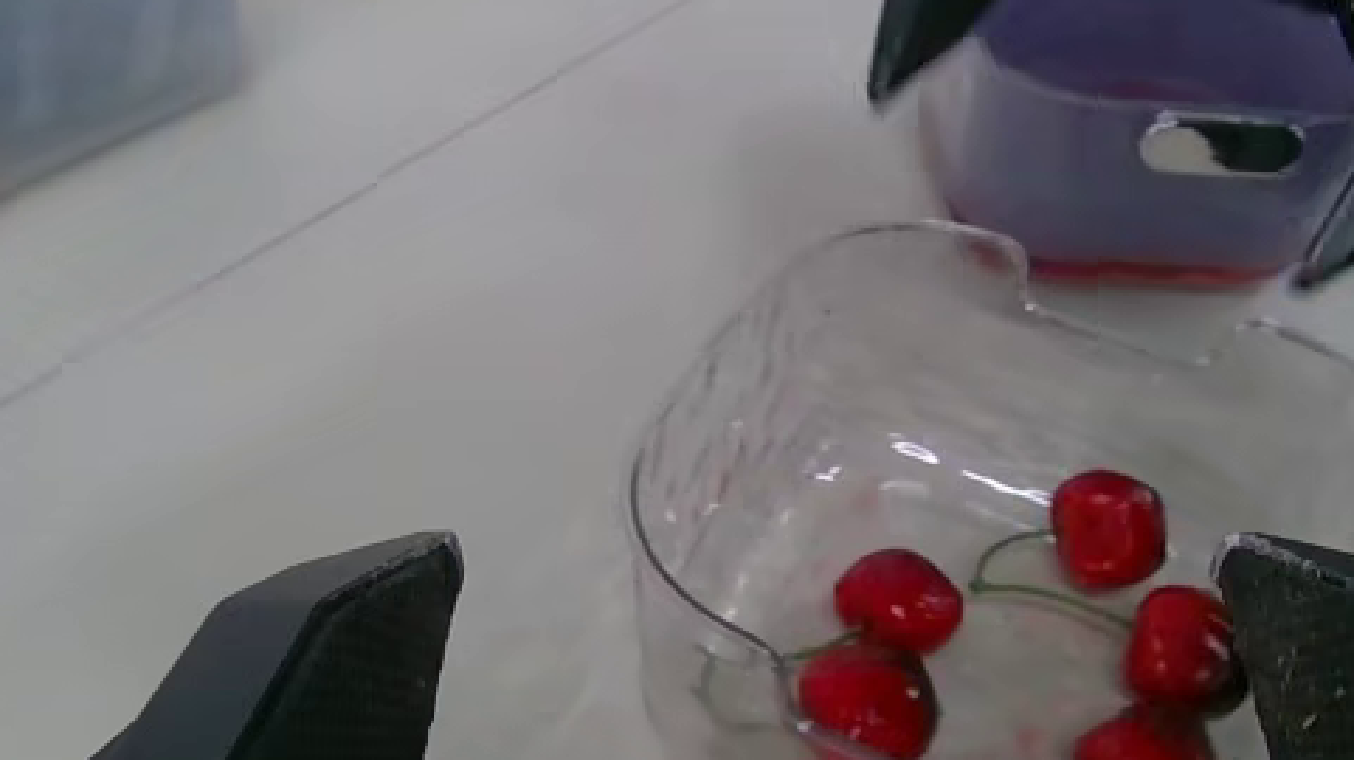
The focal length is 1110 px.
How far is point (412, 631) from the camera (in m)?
0.087
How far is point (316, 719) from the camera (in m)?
0.069
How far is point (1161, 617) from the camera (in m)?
0.271
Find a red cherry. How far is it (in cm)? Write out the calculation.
Position in the image: (1110, 530)
Opposite edges: (1107, 471), (1107, 586)
Size in pixels = 586 - 471 = 115 px
Real size: about 3.1 cm
Depth = focal length * real size / size in pixels = 1110 * 3.1 / 115 = 29.9 cm
